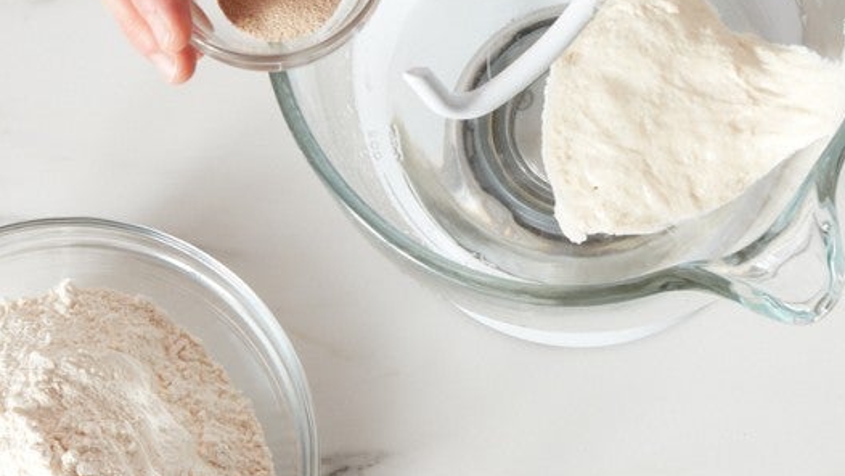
Tell me the distance from the viewpoint to the bread dough.
a. 0.588 m
b. 0.844 m

b

